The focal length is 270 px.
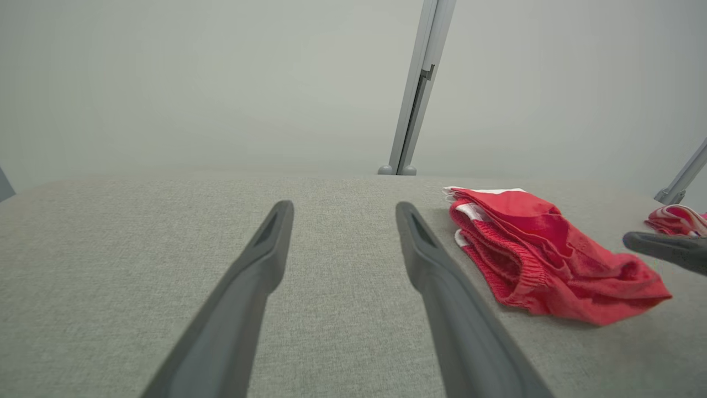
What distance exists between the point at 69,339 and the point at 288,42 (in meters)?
0.572

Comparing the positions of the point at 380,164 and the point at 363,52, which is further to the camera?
the point at 380,164

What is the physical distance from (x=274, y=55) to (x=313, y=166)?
277mm

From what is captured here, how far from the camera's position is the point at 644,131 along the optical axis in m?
0.799

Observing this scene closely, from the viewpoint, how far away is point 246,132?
2.148 ft

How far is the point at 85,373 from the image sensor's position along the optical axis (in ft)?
0.516

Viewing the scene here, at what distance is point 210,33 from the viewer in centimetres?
54.0

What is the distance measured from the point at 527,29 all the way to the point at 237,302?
2.612 ft

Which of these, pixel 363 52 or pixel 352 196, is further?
pixel 363 52

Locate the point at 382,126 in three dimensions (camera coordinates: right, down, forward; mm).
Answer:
(74, -159, 692)

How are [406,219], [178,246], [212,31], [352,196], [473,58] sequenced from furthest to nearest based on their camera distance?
[473,58] → [212,31] → [352,196] → [178,246] → [406,219]

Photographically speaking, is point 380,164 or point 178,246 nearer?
point 178,246

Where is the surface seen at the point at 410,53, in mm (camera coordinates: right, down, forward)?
(129, -304, 611)

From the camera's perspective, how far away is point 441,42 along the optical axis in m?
0.608

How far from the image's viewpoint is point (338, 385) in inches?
6.65

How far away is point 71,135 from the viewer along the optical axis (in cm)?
60.6

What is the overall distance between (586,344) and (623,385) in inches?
1.29

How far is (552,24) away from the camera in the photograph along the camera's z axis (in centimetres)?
61.0

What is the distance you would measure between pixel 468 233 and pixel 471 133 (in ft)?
1.774

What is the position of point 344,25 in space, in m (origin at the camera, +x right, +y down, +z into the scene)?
(-0.018, -0.341, 0.563)

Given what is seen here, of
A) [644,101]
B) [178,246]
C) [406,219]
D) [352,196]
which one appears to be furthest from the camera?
[644,101]

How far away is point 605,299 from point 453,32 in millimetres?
583

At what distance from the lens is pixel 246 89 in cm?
60.4
